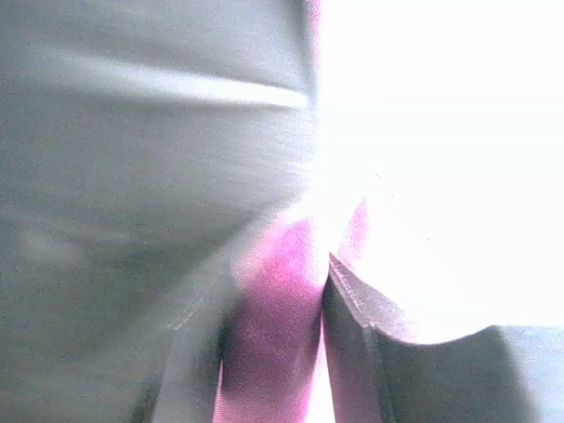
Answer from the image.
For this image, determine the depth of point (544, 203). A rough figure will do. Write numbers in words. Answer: six inches
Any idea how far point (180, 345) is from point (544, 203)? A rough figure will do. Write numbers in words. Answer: six inches
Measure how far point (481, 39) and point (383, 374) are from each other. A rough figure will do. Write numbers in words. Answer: five inches
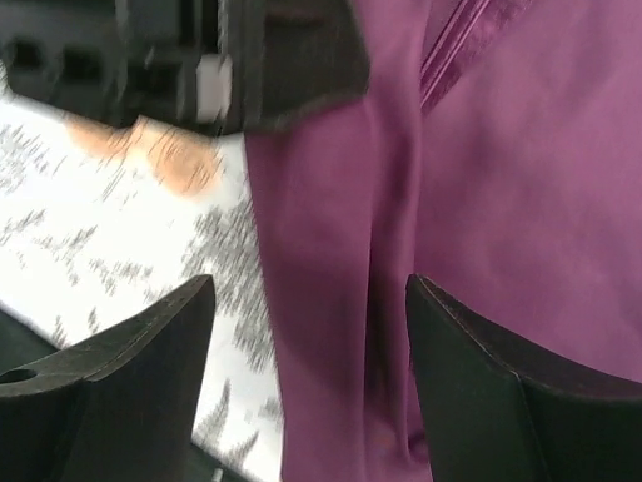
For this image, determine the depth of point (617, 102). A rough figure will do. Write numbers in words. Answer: six inches
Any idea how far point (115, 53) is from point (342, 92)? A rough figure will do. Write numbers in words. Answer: three inches
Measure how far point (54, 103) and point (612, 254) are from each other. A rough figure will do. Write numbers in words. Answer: seven inches
